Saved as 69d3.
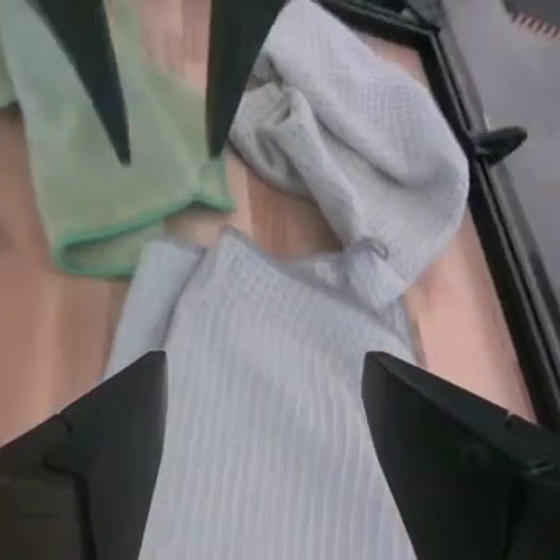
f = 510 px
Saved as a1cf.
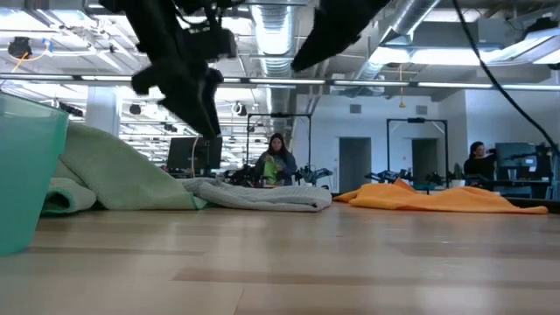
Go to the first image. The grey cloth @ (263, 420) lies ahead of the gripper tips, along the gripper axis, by 15.8 cm.
